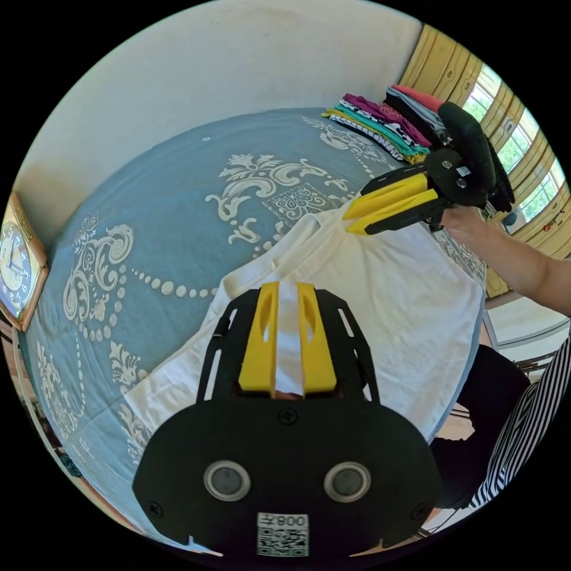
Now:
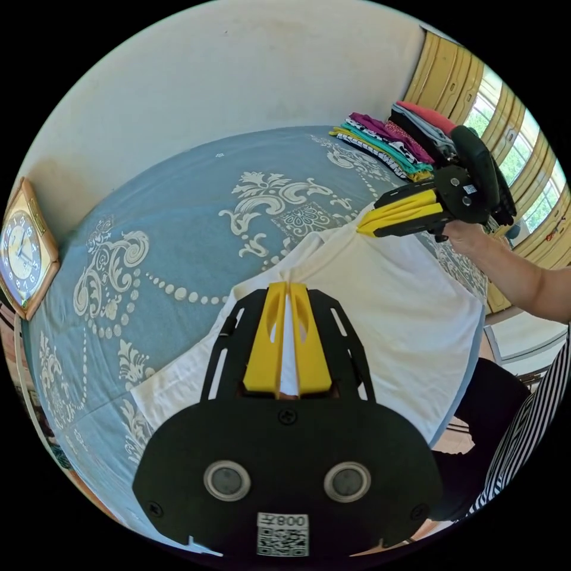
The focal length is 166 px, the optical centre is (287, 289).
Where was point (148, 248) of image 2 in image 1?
[132, 242]
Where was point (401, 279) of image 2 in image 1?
[402, 264]
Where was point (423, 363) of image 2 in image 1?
[425, 352]
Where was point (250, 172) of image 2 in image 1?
[238, 154]
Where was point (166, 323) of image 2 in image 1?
[155, 321]
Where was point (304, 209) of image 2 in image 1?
[297, 190]
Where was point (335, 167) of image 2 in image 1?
[329, 148]
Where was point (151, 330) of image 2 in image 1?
[140, 329]
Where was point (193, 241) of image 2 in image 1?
[179, 230]
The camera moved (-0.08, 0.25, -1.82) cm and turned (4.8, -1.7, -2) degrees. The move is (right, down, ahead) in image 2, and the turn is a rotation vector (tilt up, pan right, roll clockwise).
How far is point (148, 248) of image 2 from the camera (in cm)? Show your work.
In image 1: (132, 242)
Lens distortion: too large to triangulate
Depth by eye: about 22.8 cm
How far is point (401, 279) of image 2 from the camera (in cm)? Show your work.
In image 1: (402, 264)
Lens distortion: too large to triangulate
Depth by eye: about 24.4 cm
